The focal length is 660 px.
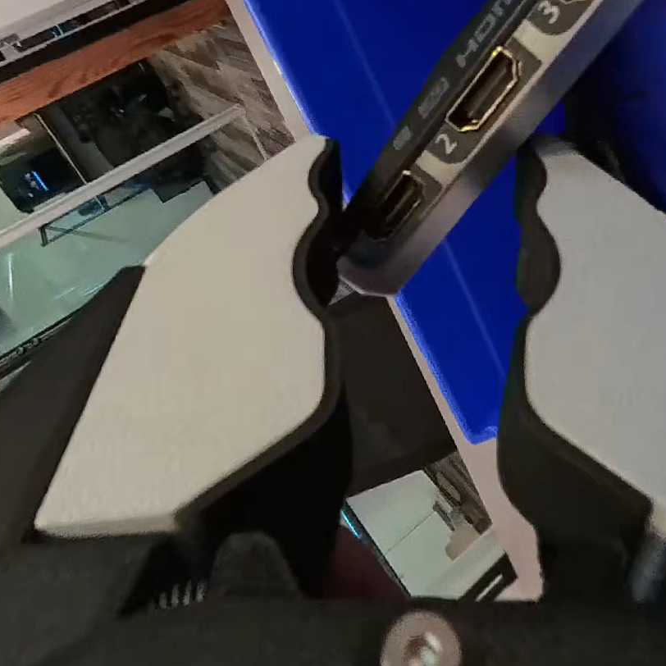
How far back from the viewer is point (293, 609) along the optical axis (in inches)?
2.29

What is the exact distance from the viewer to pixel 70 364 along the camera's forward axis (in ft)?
0.280

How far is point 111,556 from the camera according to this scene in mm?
68

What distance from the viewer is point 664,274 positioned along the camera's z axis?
3.35 inches

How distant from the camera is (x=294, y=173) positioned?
4.38 inches

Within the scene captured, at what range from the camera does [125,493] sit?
2.84 inches

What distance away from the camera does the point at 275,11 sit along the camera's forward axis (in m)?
0.186

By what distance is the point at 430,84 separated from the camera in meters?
0.107
